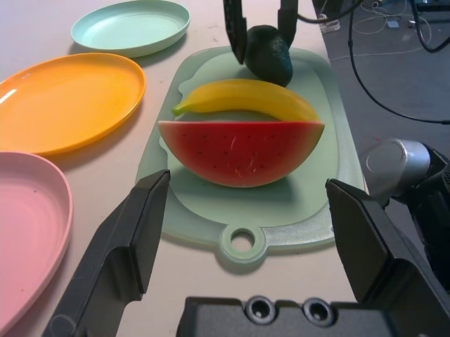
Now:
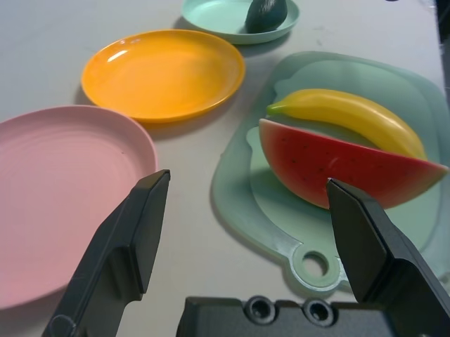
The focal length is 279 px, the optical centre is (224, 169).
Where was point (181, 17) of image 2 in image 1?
[75, 43]
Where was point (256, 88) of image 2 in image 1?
[162, 94]
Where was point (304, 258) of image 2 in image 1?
[232, 237]
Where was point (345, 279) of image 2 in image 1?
[271, 244]
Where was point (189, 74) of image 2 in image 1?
[93, 96]
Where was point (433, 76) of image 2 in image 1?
[317, 50]
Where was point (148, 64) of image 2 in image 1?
[48, 96]
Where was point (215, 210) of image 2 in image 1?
hidden
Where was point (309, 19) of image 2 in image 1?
[202, 19]
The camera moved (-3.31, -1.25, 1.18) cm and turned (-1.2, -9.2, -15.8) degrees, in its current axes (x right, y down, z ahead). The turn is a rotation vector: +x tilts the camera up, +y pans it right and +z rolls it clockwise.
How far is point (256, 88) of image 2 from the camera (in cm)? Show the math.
In image 1: (162, 94)
Lens distortion: small
Corrected for the turn = (162, 94) rotated by (1.2, 9.2, 15.8) degrees = (230, 81)
Parallax in x = 230 - 256 = -26 px
Pixels from centre = 230 - 224 = 6 px
Depth = (focal length * move right - pixels from centre * move ahead) / parallax = (279 * (-3.31) - 6 * 1.18) / (-26) = (-923.49 - 7.08) / (-26) = -930.57 / (-26) = 35.8 cm
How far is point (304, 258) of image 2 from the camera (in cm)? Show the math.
In image 1: (232, 237)
Lens distortion: small
Corrected for the turn = (232, 237) rotated by (1.2, 9.2, 15.8) degrees = (258, 237)
Parallax in x = 258 - 304 = -46 px
Pixels from centre = 258 - 224 = 34 px
Depth = (focal length * move right - pixels from centre * move ahead) / parallax = (279 * (-3.31) - 34 * 1.18) / (-46) = (-923.49 - 40.12) / (-46) = -963.61 / (-46) = 20.9 cm
